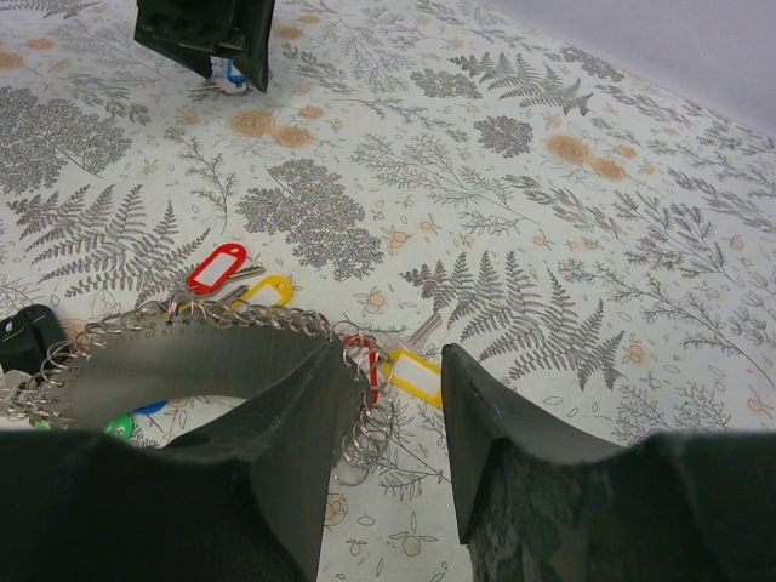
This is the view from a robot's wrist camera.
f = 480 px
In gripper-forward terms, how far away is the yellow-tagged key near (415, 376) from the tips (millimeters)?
Roughly 67 mm.
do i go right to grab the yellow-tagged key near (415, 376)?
Yes
